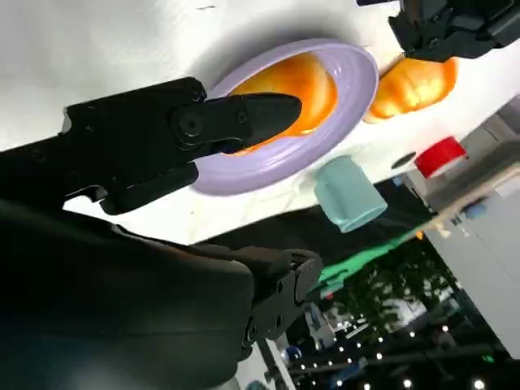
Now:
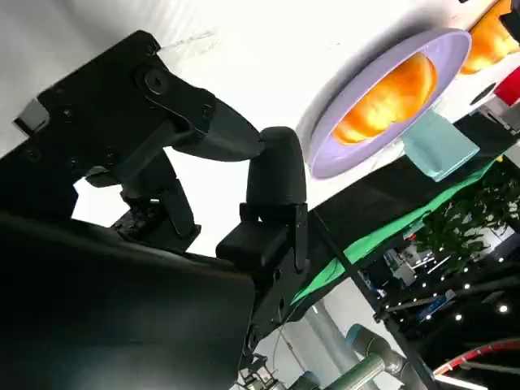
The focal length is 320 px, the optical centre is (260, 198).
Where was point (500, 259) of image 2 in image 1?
[411, 334]
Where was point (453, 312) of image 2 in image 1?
[363, 381]
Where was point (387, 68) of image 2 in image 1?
[274, 58]
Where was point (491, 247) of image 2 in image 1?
[404, 320]
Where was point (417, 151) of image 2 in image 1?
[326, 194]
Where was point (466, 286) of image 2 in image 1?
[379, 356]
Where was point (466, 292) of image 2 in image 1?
[378, 362]
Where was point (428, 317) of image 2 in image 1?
[339, 383]
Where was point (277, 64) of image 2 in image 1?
out of view
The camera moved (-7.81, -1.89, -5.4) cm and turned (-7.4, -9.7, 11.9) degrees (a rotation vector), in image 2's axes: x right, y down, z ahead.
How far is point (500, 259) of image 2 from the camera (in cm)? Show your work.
Same point in image 1: (411, 334)
Lens distortion: small
Corrected for the turn = (411, 334) rotated by (7.4, 9.7, -11.9) degrees = (499, 258)
Disparity in x = 499 − 500 = -1 px, too small to triangulate
Estimated depth ≈ 425.6 cm
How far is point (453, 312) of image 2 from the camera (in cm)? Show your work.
Same point in image 1: (363, 381)
Lens distortion: small
Corrected for the turn = (363, 381) rotated by (7.4, 9.7, -11.9) degrees = (451, 311)
Disparity in x = 451 − 453 = -2 px, too small to triangulate
Estimated depth ≈ 475.8 cm
